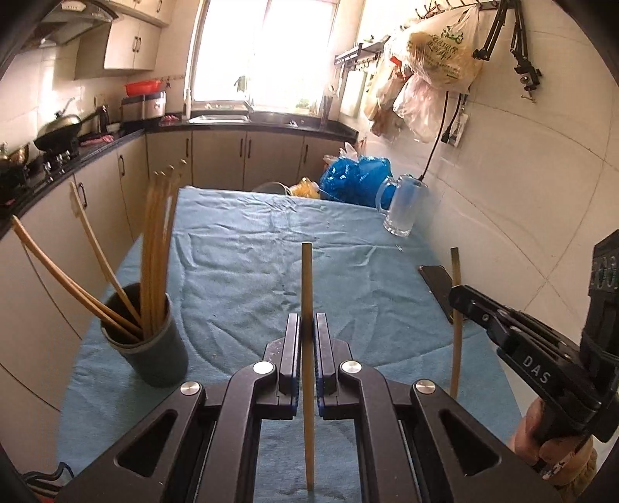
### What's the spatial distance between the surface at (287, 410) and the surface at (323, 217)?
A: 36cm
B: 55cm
B: 55cm

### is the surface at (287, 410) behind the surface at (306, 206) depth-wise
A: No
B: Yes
A: No

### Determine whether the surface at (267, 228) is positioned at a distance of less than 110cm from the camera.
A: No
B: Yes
B: Yes

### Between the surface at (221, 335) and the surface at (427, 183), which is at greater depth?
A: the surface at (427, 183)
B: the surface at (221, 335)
A: the surface at (427, 183)

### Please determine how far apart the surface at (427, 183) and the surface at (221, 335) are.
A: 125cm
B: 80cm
B: 80cm

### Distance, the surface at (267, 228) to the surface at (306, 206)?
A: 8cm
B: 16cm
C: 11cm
B: 16cm

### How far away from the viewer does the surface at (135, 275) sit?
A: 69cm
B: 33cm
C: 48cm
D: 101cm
B: 33cm

